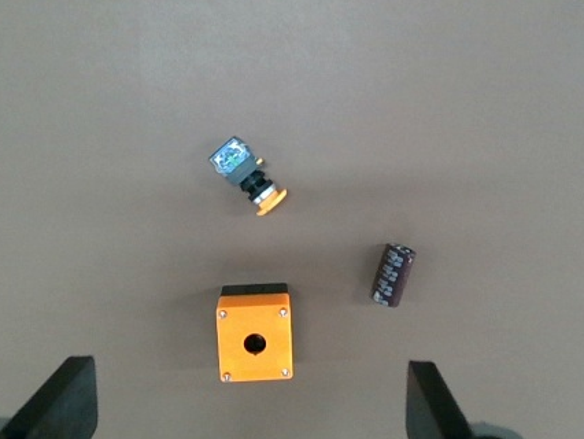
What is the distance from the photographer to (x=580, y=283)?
0.598 metres

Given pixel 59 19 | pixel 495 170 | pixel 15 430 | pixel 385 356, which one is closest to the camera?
pixel 15 430

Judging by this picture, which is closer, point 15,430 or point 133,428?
point 15,430

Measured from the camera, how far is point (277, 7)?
1.690 ft

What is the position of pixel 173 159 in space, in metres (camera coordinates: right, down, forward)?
(-0.123, -0.062, 0.546)

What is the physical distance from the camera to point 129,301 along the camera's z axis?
1.904 ft

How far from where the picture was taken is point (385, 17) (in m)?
0.522

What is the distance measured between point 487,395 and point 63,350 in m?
0.481

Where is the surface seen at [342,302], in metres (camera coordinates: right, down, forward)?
(0.055, 0.090, 0.591)

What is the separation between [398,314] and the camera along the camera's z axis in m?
0.597

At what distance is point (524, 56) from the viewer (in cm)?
53.7

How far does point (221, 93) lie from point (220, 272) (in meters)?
0.189

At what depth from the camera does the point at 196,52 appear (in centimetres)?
52.2

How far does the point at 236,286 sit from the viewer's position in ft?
1.899

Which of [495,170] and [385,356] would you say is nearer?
[495,170]

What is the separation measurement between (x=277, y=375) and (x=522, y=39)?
16.65 inches

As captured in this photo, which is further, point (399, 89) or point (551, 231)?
point (551, 231)

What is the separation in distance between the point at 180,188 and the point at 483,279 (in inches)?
13.56

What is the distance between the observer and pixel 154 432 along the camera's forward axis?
0.619m

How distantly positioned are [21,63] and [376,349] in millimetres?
481

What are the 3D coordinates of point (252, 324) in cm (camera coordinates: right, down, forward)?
(-3.8, 10.1, 52.6)

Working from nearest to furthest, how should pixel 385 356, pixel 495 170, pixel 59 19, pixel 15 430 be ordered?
pixel 15 430
pixel 59 19
pixel 495 170
pixel 385 356

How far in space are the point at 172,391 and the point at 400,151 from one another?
0.366 metres
